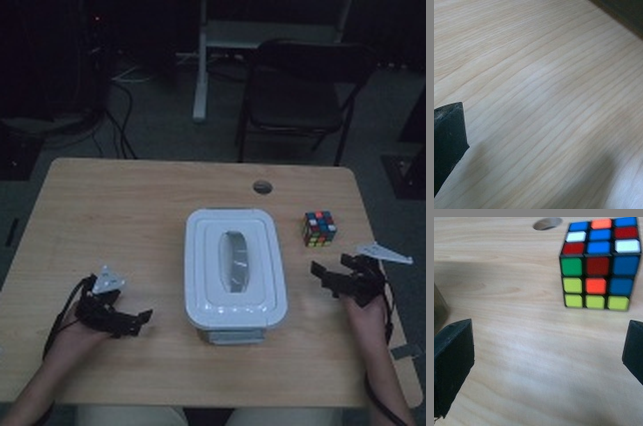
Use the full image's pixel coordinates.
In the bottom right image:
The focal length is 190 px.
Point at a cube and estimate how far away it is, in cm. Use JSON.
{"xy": [600, 263], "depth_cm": 13.8}
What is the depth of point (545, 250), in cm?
26.2
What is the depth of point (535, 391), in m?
0.138
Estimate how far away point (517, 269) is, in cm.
24.7
